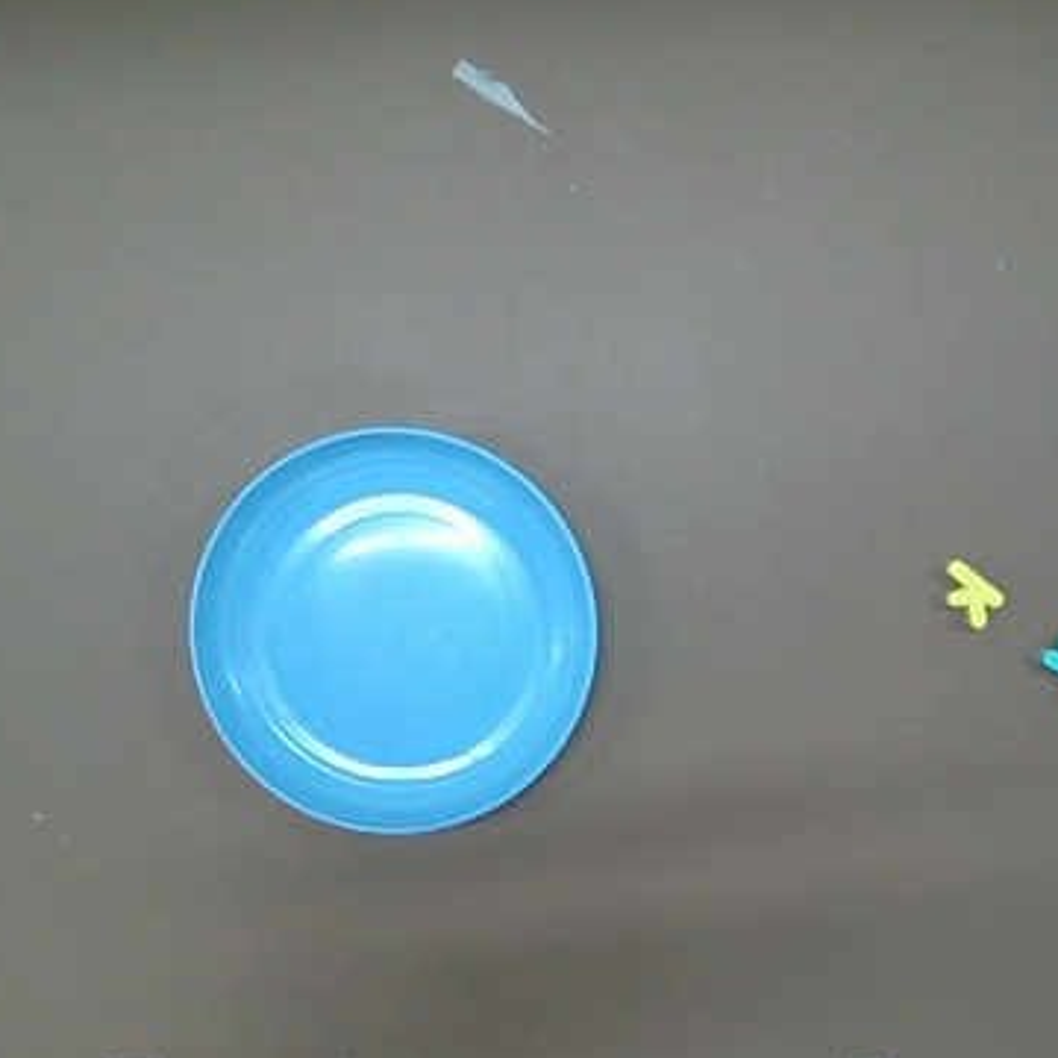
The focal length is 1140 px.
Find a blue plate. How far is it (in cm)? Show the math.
Position in the image: (389, 601)
Endpoints: (192, 631), (598, 631)
Apparent span = 598 - 192 = 406 px
True span ~ 19.7 cm
Depth = focal length * true span / apparent span = 1140 * 19.7 / 406 = 55.3 cm
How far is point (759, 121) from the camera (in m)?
0.558
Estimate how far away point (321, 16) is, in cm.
54.9
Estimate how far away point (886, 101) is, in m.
0.558
